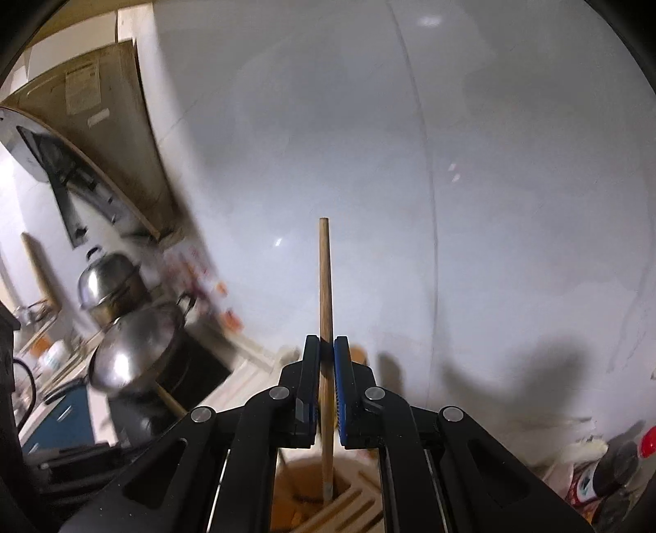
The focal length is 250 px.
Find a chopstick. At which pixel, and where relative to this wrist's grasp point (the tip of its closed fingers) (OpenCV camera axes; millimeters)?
(325,287), offset (-2, -32, 4)

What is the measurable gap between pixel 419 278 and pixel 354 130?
0.364ft

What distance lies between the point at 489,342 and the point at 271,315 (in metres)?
0.295

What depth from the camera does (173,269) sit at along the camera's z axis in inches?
26.61

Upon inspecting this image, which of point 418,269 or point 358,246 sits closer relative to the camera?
point 418,269

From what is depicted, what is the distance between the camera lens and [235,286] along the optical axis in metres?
0.400

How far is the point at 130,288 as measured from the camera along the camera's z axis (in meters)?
0.654

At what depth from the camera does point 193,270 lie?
520 millimetres

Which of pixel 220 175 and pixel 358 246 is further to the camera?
pixel 220 175

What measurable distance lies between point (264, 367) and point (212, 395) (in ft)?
0.480

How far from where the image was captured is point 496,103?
0.260 ft

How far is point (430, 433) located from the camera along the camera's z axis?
62 mm

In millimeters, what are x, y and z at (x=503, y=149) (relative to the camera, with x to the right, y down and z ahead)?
(90, -66, 92)

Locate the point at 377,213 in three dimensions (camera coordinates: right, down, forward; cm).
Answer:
(3.5, -4.5, 16.5)

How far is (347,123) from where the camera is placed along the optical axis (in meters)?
0.137

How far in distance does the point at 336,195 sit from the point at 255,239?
0.446 ft

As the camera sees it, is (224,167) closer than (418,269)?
No

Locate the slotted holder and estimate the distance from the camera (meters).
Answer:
[349, 492], 0.142 meters

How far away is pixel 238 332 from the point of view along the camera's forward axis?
549mm
